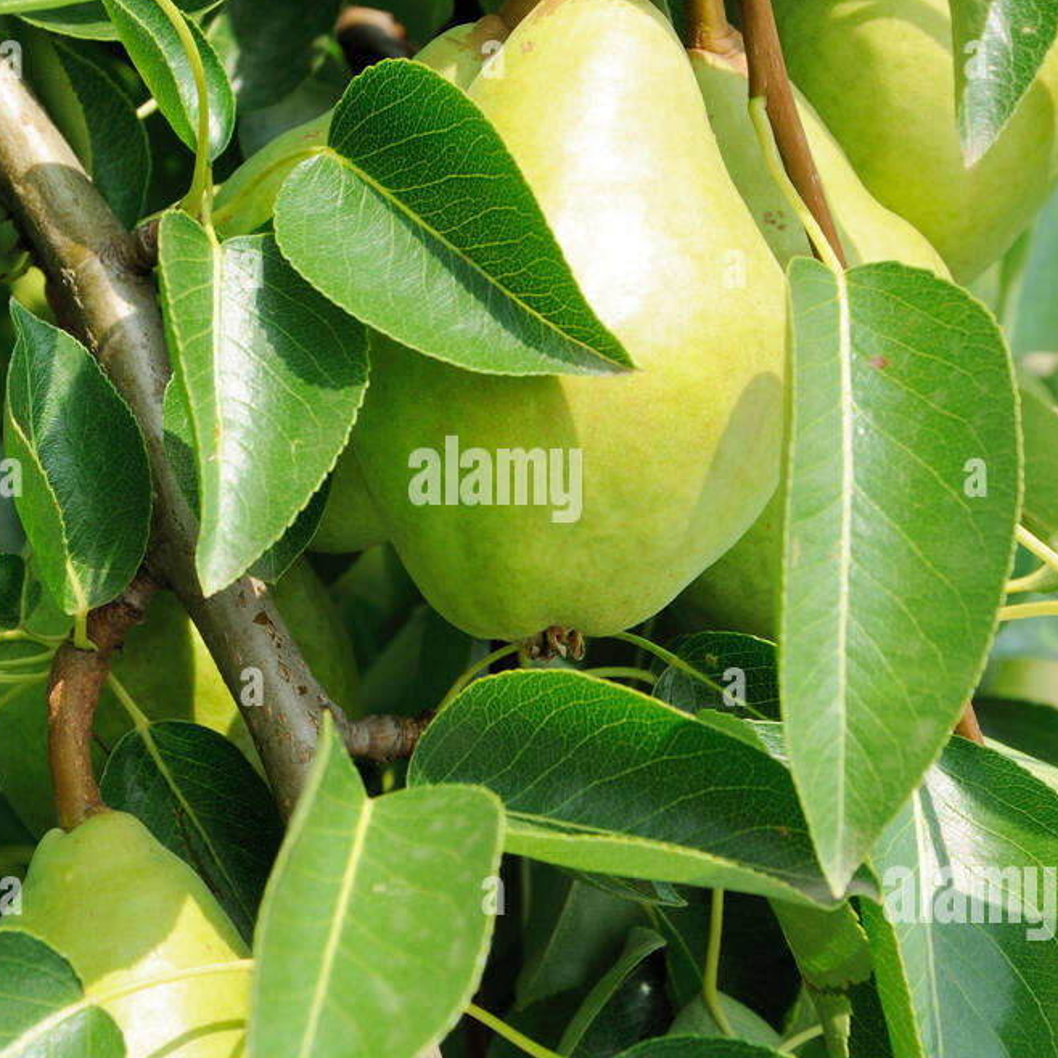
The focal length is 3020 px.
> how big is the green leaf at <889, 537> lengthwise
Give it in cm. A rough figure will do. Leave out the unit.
8
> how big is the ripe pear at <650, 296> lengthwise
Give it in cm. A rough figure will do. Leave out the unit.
9
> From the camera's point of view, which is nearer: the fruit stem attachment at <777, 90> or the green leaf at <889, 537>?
green leaf
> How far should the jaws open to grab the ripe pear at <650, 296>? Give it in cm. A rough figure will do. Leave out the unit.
6
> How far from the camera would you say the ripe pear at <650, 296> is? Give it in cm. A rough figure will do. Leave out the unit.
42
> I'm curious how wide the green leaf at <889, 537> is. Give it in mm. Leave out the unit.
31
